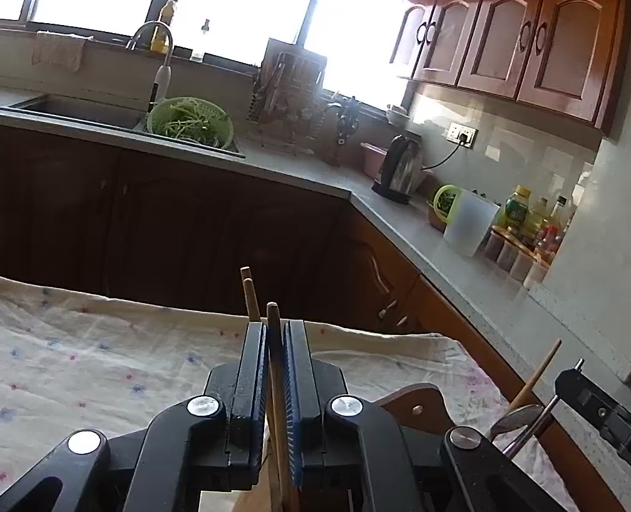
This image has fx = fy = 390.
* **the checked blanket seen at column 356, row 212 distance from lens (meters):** Not in the image
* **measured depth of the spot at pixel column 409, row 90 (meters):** 1.91
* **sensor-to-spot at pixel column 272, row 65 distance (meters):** 1.37
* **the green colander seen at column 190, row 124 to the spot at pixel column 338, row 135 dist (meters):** 0.61
